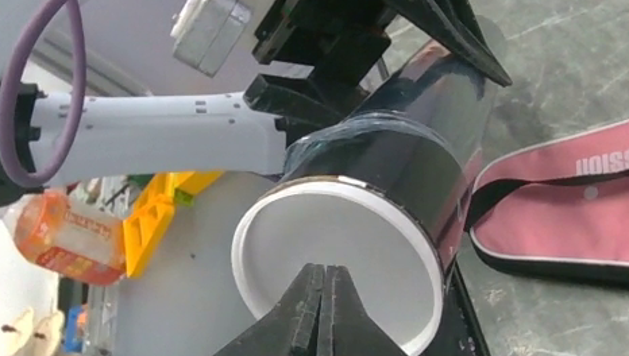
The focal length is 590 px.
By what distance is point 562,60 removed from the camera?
1.712ft

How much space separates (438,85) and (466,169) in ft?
0.212

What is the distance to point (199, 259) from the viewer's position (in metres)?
0.772

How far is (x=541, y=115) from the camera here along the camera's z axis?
0.507m

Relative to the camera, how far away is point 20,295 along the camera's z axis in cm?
274.7

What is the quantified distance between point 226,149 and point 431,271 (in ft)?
1.139

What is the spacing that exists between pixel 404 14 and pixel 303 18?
0.055m

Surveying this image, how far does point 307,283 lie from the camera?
0.124 m

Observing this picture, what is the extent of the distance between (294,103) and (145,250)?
0.561 meters

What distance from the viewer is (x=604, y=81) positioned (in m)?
0.480

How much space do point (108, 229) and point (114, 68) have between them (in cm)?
23.8

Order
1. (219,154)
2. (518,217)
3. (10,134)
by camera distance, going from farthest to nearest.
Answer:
(219,154) → (518,217) → (10,134)

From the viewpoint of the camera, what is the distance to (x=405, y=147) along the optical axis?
201 mm

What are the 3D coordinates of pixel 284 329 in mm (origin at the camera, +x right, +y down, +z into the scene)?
(-5, 25, 96)

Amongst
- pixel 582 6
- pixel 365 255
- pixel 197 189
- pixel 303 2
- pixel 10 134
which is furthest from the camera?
pixel 197 189

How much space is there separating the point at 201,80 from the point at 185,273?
26.4cm

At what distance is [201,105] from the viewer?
19.20 inches

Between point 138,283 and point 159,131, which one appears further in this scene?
point 138,283

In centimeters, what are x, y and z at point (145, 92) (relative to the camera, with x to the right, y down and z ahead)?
(-23.0, -11.6, 81.8)

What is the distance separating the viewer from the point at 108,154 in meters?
0.472

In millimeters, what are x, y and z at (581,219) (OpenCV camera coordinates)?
(198, 31, 423)

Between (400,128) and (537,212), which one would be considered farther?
(537,212)

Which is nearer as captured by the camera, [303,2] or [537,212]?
[303,2]
